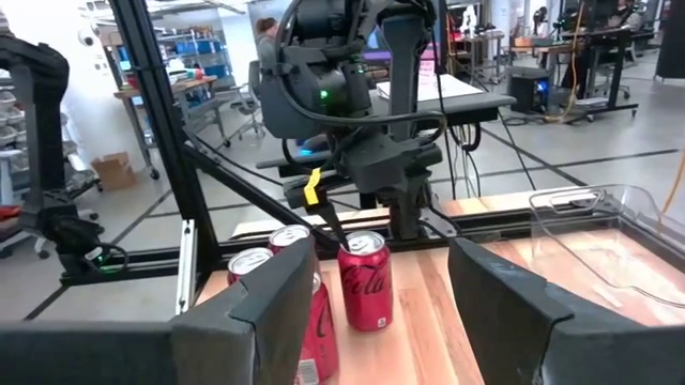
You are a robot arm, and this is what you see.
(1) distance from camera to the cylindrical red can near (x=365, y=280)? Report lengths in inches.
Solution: 16 in or so.
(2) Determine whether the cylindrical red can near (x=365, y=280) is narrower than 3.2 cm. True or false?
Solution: False.
